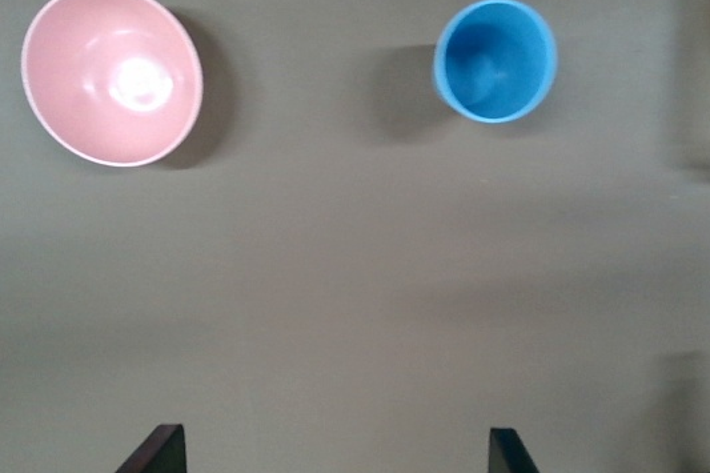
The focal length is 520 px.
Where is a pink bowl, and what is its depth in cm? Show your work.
Position in the image: (111, 73)
Edges: (21, 75), (201, 75)
Size in the image = 201 − 21 = 180 px
Actual size ≈ 13.7 cm
Depth = focal length × actual size ÷ size in the image = 520 × 13.7 ÷ 180 = 39.6 cm
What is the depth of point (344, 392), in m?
0.528
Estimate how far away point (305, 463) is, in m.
0.546
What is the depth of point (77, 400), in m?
0.515
